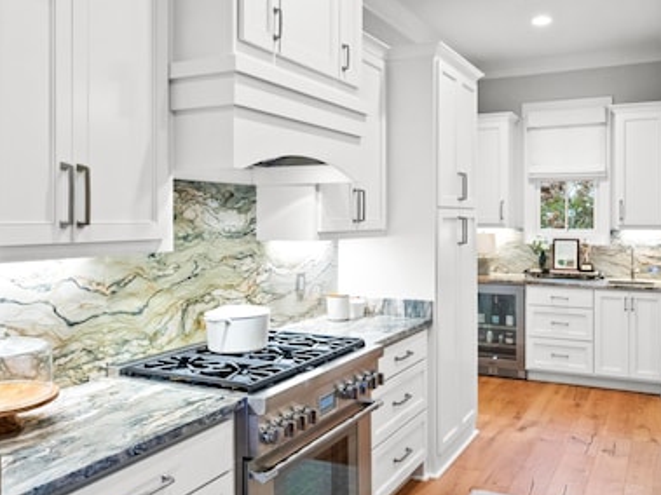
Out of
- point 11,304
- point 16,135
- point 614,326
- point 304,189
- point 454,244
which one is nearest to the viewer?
point 16,135

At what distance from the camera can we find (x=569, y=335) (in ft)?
17.5

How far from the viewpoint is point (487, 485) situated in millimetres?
3476

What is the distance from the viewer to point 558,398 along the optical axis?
16.7 feet

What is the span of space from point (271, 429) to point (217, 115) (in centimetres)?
99

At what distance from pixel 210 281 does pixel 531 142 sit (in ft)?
13.4

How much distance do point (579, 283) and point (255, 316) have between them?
3673 mm

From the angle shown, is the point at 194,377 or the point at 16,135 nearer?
the point at 16,135

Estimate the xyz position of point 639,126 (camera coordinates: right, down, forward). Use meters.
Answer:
(2.57, -1.01, 5.28)

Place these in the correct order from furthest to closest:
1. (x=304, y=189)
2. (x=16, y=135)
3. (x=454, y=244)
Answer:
(x=454, y=244) → (x=304, y=189) → (x=16, y=135)

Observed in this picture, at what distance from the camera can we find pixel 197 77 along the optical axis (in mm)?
2024

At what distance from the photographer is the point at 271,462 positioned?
2104 millimetres

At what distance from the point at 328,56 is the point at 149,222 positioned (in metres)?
1.00

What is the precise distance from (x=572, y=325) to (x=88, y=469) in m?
4.62

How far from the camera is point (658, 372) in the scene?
5.02 metres

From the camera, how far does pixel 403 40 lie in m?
4.53

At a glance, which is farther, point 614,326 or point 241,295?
point 614,326

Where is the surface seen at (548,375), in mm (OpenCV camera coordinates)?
(1887, 1107, 5543)

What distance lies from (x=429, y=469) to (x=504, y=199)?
120 inches

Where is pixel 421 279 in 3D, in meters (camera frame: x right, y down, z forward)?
(0.49, 0.17, 3.49)

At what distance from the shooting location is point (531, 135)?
5.91m

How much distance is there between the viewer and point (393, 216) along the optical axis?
11.7 ft

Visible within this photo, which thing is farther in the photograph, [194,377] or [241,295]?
[241,295]
